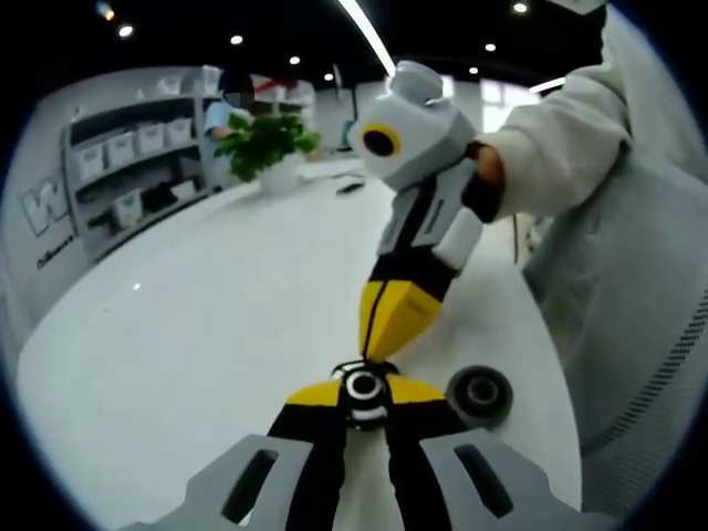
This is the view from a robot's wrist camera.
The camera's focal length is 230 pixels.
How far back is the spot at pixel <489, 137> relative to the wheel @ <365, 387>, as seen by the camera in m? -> 0.021 metres
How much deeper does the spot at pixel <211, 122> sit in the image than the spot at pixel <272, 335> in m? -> 0.893 metres
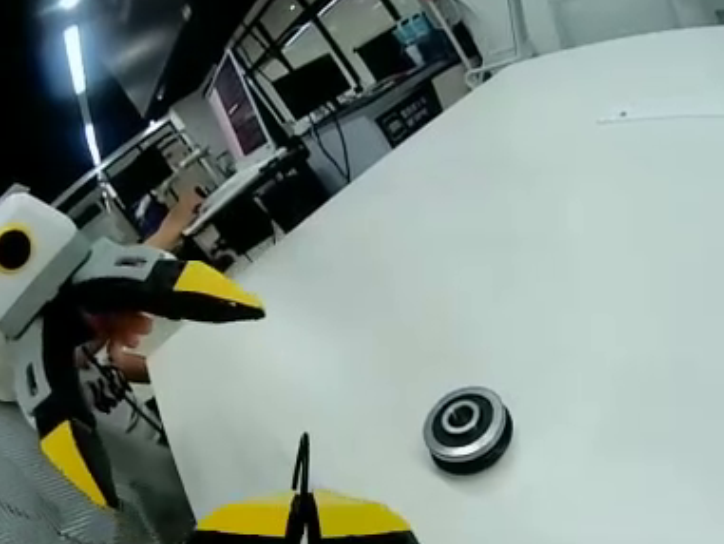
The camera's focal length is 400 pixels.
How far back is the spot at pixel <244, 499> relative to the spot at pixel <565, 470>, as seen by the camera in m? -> 0.075 metres
